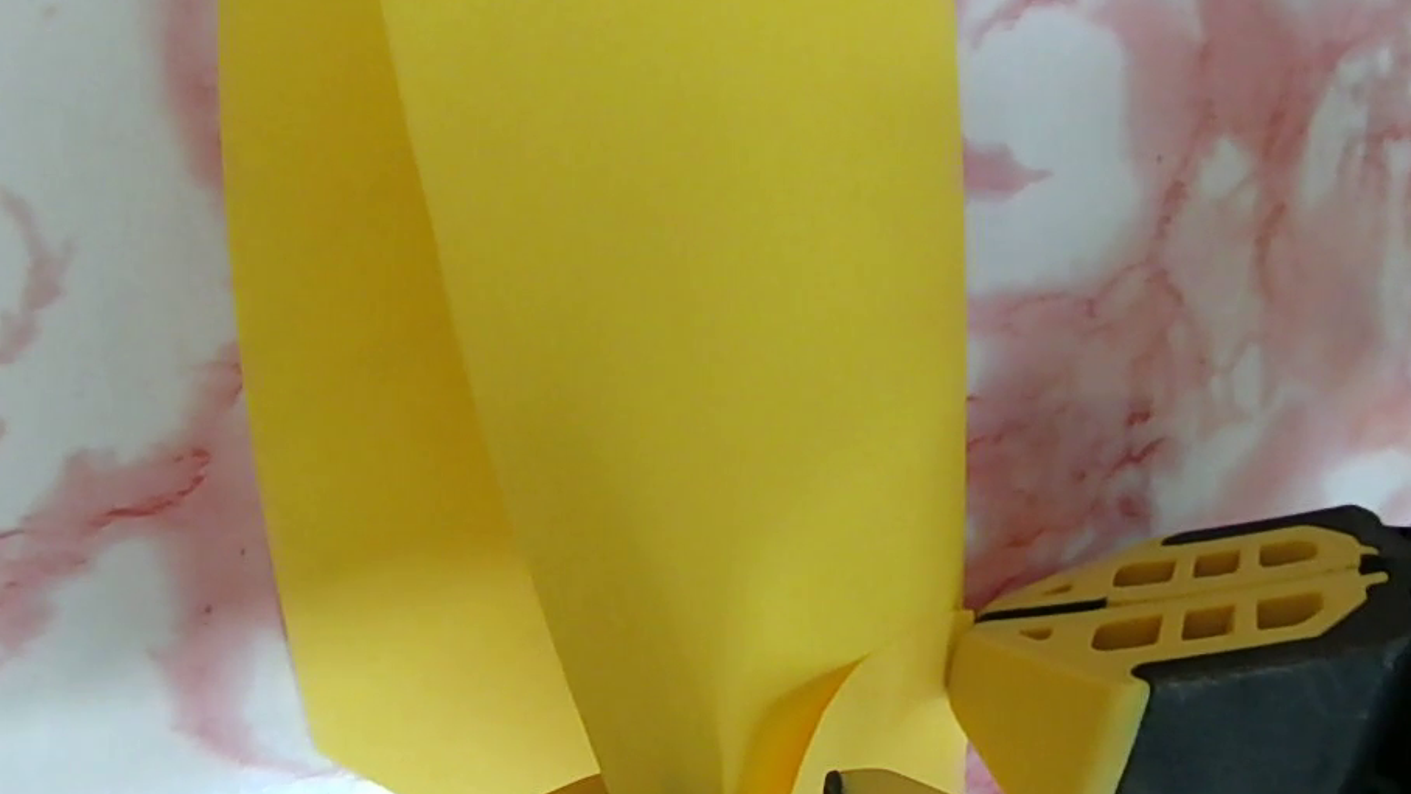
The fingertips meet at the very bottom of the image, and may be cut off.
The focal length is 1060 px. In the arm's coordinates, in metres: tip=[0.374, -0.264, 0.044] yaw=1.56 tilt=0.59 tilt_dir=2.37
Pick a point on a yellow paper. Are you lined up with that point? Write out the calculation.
Yellow paper: at (684, 115)
Spot straight below the gripper: (546, 639)
Gap right in the image: about 0.011 m
Gap up in the image: about 0.063 m
Image right, in the arm's axes = (cos(yaw), sin(yaw)) = (cos(1.56), sin(1.56)) = (0.011, 1.000)
Image up, in the arm's axes = (-sin(yaw), cos(yaw)) = (-1.000, 0.011)
Move = gap right * image right + gap up * image up = 0.011 * (0.011, 1.000) + 0.063 * (-1.000, 0.011) = (-0.063, 0.012) m
Goal = tip + move = (0.374, -0.264) + (-0.063, 0.012) = (0.311, -0.252) m
Distance to move = sqrt((-0.063)^2 + 0.012^2) = 0.064 m
Lined up (within 0.02 m)? 0.064 >= 0.02, so no
